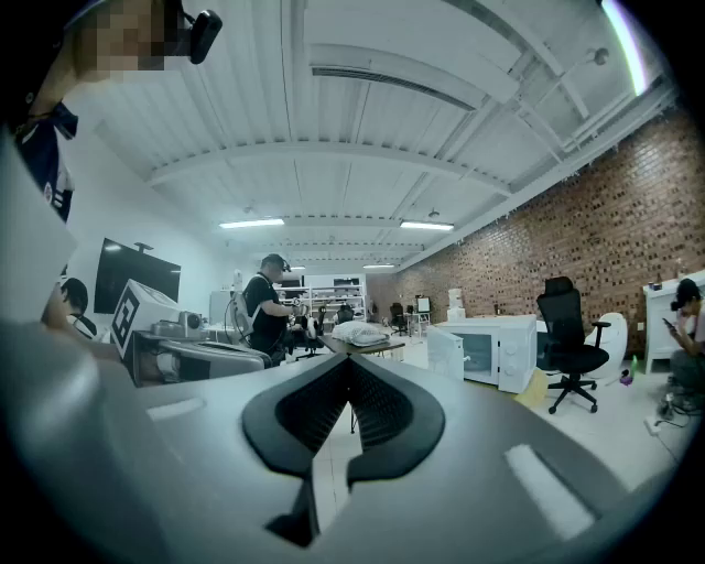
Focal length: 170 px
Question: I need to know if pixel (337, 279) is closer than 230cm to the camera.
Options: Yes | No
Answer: No

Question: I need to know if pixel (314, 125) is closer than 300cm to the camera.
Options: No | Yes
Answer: Yes

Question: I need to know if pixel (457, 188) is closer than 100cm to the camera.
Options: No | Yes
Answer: No

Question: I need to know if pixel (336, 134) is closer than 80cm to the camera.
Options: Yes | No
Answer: No

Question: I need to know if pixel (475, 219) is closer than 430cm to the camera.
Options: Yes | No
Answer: Yes

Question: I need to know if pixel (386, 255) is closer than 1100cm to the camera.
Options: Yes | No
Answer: Yes

